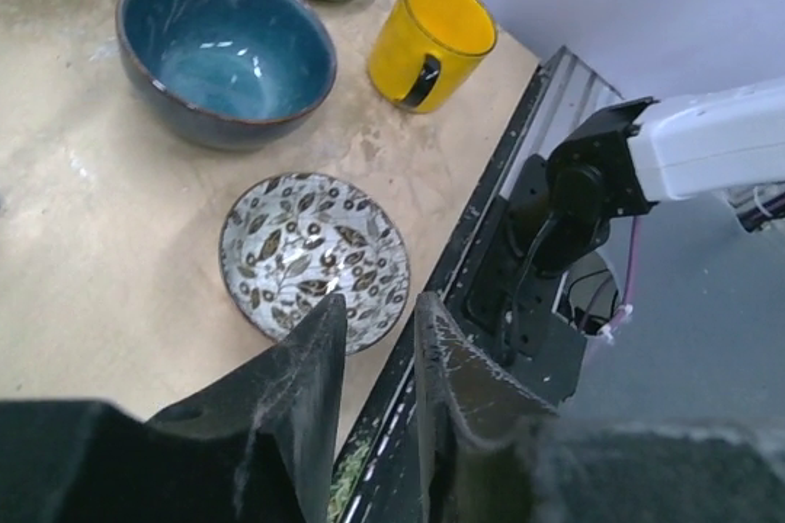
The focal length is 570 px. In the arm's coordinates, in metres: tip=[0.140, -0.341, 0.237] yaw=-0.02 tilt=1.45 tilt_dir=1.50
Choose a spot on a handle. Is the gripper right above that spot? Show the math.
Handle: at (429, 74)
Where the gripper would land: (221, 460)
Offset right in the picture ≈ 0.090 m
Offset up in the picture ≈ 0.268 m
Picture right, in the arm's axes = (cos(yaw), sin(yaw)) = (cos(-0.02), sin(-0.02)) = (1.000, -0.020)
Picture up, in the arm's axes = (-sin(yaw), cos(yaw)) = (0.020, 1.000)
Move = offset right × picture right + offset up × picture up = 0.090 × (1.000, -0.020) + 0.268 × (0.020, 1.000) = (0.095, 0.266) m
Target = tip + move = (0.140, -0.341) + (0.095, 0.266) = (0.235, -0.075) m
Length of the move = √(0.095² + 0.266²) = 0.282 m
Lined up (within 0.02 m)? 0.282 ≥ 0.02, so no
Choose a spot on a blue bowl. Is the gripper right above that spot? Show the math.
Blue bowl: at (228, 57)
Where the gripper would land: (221, 460)
Offset right in the picture ≈ -0.052 m
Offset up in the picture ≈ 0.281 m
Picture right, in the arm's axes = (cos(yaw), sin(yaw)) = (cos(-0.02), sin(-0.02)) = (1.000, -0.020)
Picture up, in the arm's axes = (-sin(yaw), cos(yaw)) = (0.020, 1.000)
Move = offset right × picture right + offset up × picture up = -0.052 × (1.000, -0.020) + 0.281 × (0.020, 1.000) = (-0.046, 0.282) m
Target = tip + move = (0.140, -0.341) + (-0.046, 0.282) = (0.094, -0.059) m
Length of the move = √((-0.046)² + 0.282²) = 0.286 m
Lined up (within 0.02 m)? 0.286 ≥ 0.02, so no
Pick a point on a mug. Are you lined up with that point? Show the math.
Mug: at (426, 18)
Where the gripper would land: (221, 460)
Offset right in the picture ≈ 0.092 m
Offset up in the picture ≈ 0.347 m
Picture right, in the arm's axes = (cos(yaw), sin(yaw)) = (cos(-0.02), sin(-0.02)) = (1.000, -0.020)
Picture up, in the arm's axes = (-sin(yaw), cos(yaw)) = (0.020, 1.000)
Move = offset right × picture right + offset up × picture up = 0.092 × (1.000, -0.020) + 0.347 × (0.020, 1.000) = (0.099, 0.345) m
Target = tip + move = (0.140, -0.341) + (0.099, 0.345) = (0.239, 0.004) m
Length of the move = √(0.099² + 0.345²) = 0.359 m
Lined up (within 0.02 m)? 0.359 ≥ 0.02, so no
